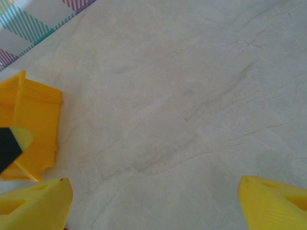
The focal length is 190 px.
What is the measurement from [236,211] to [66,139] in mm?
285

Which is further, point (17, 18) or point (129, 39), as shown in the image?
point (17, 18)

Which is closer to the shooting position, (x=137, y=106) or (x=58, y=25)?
(x=137, y=106)

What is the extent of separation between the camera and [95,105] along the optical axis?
1.028 feet

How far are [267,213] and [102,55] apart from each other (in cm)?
32.4

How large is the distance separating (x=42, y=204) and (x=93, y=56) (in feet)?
1.03

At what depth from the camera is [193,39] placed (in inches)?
9.56

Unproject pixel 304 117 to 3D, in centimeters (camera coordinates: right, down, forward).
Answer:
(13.7, 0.2, 16.6)

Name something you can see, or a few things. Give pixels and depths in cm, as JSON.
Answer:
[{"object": "orange bin", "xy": [33, 124], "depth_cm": 30.7}]

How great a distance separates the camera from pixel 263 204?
2.89 inches

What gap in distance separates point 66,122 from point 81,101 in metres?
0.05

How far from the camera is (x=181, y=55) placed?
24.7 cm

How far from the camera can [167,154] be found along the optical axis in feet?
0.75

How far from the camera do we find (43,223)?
0.234ft

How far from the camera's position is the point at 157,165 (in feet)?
0.76

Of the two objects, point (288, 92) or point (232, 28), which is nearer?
point (288, 92)

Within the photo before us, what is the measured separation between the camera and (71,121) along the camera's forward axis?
33.7 cm

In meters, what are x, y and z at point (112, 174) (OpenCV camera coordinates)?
(-0.055, 0.084, 0.265)
